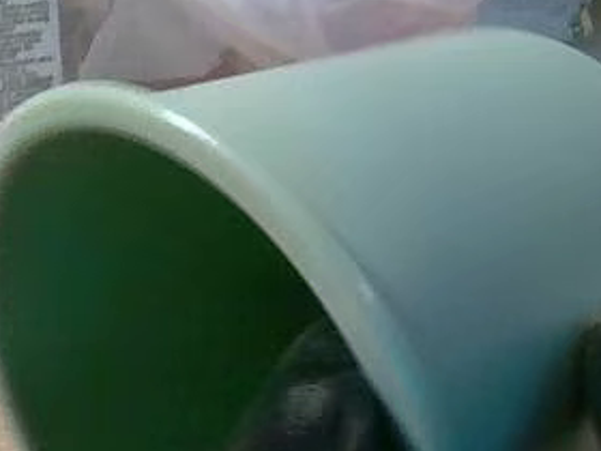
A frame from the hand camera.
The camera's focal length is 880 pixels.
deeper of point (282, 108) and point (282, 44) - Point (282, 44)
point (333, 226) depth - 79 millimeters
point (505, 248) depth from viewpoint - 91 millimeters
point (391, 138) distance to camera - 94 millimeters
